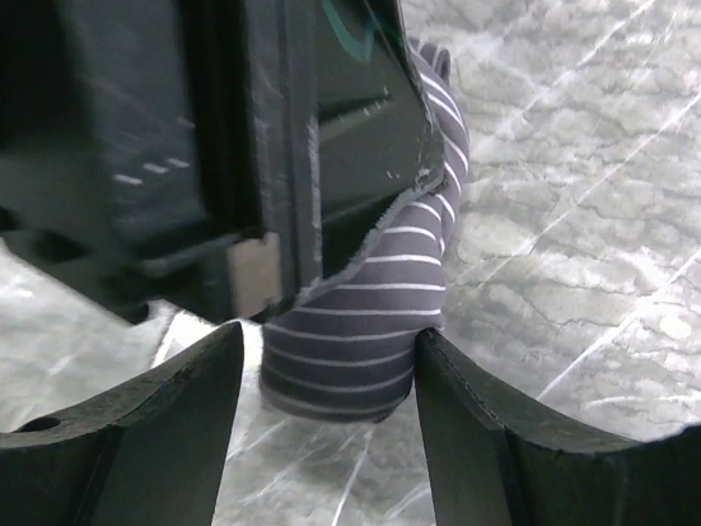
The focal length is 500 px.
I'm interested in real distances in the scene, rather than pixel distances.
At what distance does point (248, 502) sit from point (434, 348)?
0.327 ft

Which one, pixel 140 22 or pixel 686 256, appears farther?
pixel 686 256

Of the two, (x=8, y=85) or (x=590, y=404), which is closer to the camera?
(x=8, y=85)

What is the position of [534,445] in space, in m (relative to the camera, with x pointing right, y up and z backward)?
(0.024, -0.023, -0.064)

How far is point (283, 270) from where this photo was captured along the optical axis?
0.06m

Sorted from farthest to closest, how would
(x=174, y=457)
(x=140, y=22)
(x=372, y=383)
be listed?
(x=372, y=383)
(x=174, y=457)
(x=140, y=22)

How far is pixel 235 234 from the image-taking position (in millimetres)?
57

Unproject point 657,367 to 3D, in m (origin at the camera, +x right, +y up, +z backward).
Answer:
(0.102, -0.035, -0.166)

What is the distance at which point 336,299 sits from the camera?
0.12 metres

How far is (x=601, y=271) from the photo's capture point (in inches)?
6.58

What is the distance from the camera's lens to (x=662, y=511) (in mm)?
38

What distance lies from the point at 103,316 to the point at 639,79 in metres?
0.20

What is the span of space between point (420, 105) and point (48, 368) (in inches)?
6.25

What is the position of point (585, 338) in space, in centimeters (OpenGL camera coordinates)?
(7.9, -2.5, -16.7)

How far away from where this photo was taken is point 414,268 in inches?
4.95

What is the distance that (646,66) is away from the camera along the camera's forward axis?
0.17 m

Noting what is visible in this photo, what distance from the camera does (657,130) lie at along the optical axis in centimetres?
16.6

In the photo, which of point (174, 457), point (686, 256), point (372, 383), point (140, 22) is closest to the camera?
point (140, 22)

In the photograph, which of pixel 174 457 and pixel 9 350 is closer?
pixel 174 457

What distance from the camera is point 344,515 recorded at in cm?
17.2

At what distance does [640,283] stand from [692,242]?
0.02 m

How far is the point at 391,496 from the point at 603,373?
0.273 feet

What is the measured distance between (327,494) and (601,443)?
0.421 ft
